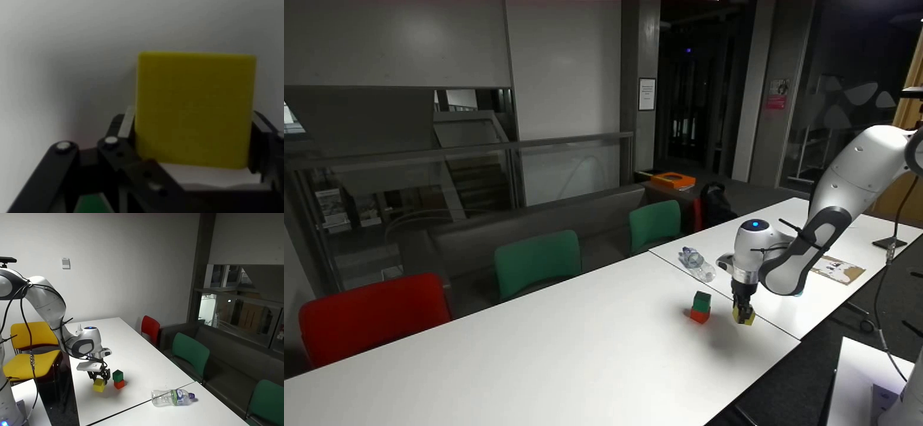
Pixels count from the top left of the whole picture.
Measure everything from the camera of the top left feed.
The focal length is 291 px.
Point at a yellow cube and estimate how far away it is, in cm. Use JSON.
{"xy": [195, 110], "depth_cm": 13.6}
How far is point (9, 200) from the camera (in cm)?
30.4
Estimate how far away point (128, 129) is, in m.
0.137
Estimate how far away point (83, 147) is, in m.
0.272
